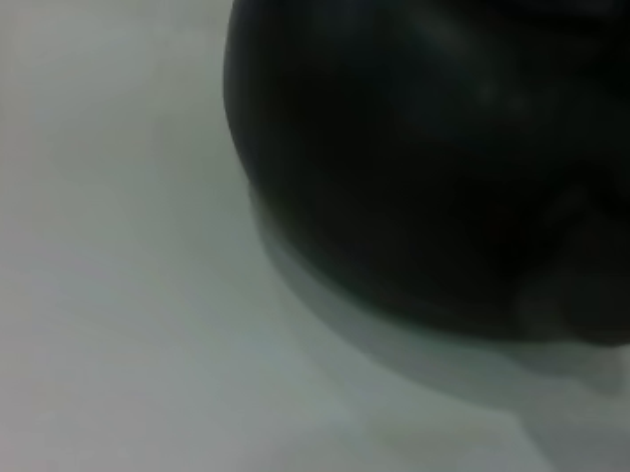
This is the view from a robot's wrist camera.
Query: Determine whether the spot at pixel (235, 103) or the spot at pixel (581, 180) is closer to the camera.
Result: the spot at pixel (581, 180)
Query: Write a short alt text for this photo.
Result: A blurry close-up of a dark, rounded object casting a soft shadow on a plain pale surface.
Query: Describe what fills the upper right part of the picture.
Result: It is a smooth, rounded, nearly black object, too close and blurry to identify for certain.
Query: Looking at this photo, would you say the point @ (497, 91) is nearer to the camera than the spot at pixel (7, 314)? (Y/N)
Result: Y
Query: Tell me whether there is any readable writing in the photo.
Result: No, there is no readable writing in the photo.
